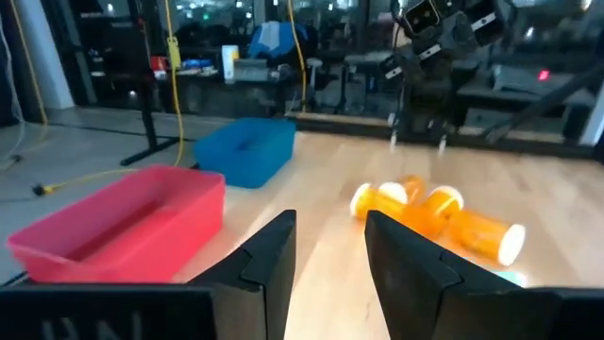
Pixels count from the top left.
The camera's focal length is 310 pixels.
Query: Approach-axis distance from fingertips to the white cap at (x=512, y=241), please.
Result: 194 mm
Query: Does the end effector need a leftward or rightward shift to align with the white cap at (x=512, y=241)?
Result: Right
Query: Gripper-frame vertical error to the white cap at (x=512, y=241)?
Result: 129 mm down
